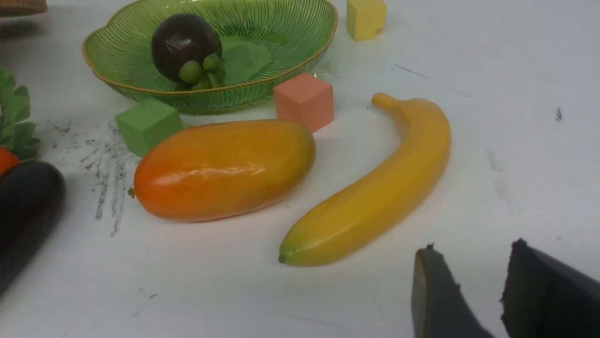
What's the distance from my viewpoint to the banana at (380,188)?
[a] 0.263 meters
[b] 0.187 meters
[a]

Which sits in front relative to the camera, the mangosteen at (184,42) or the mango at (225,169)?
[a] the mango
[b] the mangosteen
[a]

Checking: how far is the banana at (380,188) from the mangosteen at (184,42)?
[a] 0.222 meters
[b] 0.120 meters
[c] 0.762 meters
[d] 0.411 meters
[a]

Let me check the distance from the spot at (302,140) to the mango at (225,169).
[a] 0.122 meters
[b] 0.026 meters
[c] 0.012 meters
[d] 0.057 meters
[d]

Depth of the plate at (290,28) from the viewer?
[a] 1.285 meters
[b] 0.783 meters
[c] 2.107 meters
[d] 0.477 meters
[d]

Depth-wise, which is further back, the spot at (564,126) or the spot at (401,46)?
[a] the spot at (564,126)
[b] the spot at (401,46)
[b]

